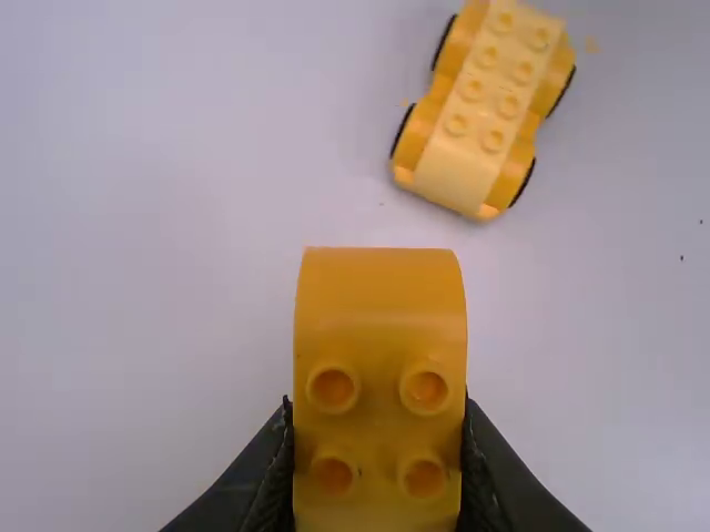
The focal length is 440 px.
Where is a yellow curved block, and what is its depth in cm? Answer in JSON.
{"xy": [381, 321], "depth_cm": 7.9}
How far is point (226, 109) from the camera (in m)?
0.21
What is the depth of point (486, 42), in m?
0.18
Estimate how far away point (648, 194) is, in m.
0.21
